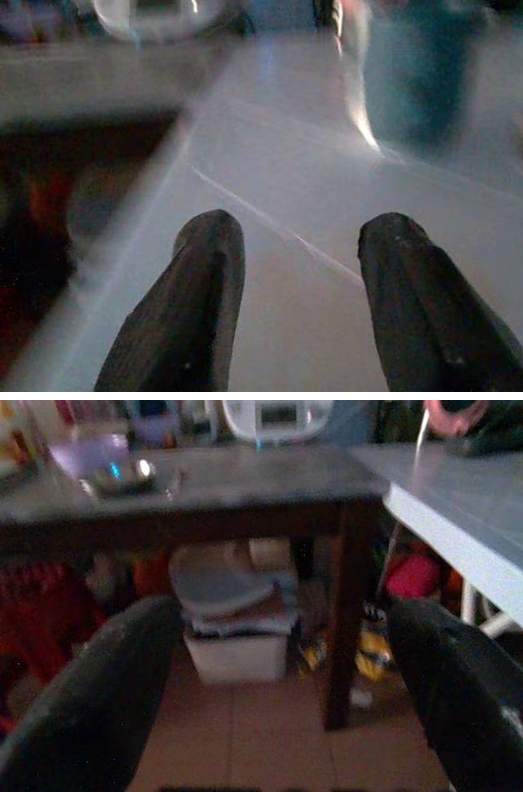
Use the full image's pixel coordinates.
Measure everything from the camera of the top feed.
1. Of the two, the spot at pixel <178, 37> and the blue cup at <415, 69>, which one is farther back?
The spot at pixel <178, 37>.
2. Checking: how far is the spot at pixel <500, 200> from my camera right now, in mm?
221 millimetres.
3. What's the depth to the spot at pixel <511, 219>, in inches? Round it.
8 inches.
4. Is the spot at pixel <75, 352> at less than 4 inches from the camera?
No.
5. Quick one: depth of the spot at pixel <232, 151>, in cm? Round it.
31 centimetres.
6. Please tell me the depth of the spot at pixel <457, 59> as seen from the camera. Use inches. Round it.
9 inches.
